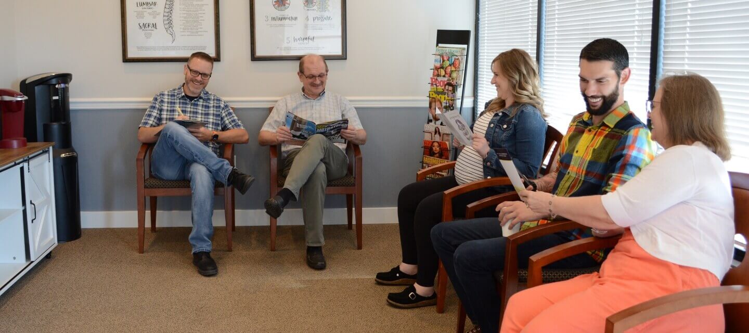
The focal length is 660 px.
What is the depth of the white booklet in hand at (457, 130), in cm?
290.6
